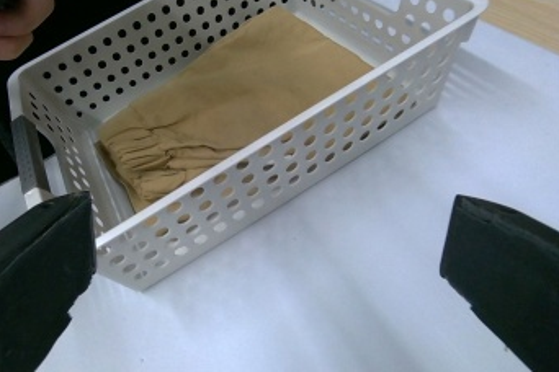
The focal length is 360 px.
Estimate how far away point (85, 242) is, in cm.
8.2
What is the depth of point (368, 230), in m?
0.234
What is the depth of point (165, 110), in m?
0.302
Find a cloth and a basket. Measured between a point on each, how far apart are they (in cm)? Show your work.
Cloth: at (273, 66), depth ≈ 32.2 cm
Basket: at (79, 84), depth ≈ 32.3 cm
Gap across the image ≈ 17.8 cm
Depth gap = 32.3 - 32.2 = 0.1 cm
Total distance = √(gap across the image² + depth gap²) = √(17.8² + 0.1²) = 17.8 cm
